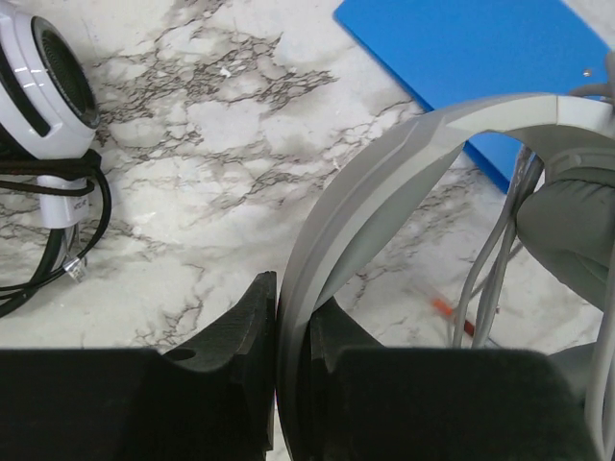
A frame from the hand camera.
- For the log: distance between the spot at [558, 335] and the spot at [137, 276], in cm? Round it. Answer in JSON.
- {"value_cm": 39}
- Estimate the camera's range to the spot at [137, 276]. Use cm. Round it. Answer in JSON.
- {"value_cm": 29}
- Along the camera's viewing axis, how much farther is the spot at [69, 336] than the spot at [297, 315], in cm? Round it. Answer in JSON.
- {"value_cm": 19}
- Is the distance from the camera to the spot at [131, 52] smaller than the distance from the camera to the spot at [558, 335]? Answer in JSON.
- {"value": true}
- What's the distance from my viewpoint to the spot at [549, 307], in cm? Round it. Answer in JSON.
- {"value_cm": 37}
- From the camera's point of view, is the spot at [361, 85] more than 10 cm away? Answer in JSON.
- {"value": true}
- How far from the spot at [361, 85] is the spot at [549, 307], in cm? Round it. Answer in JSON.
- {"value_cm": 28}
